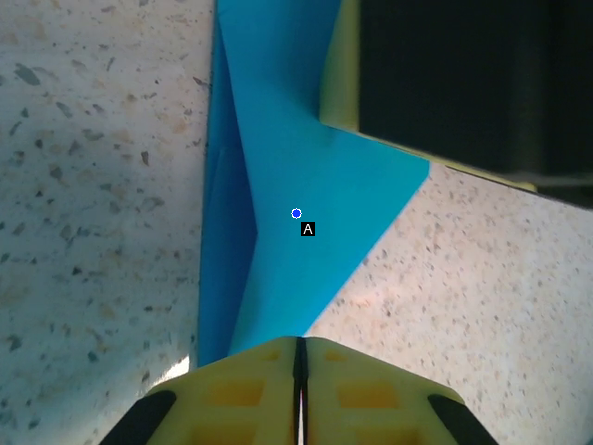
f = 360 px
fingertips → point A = 5 centimeters
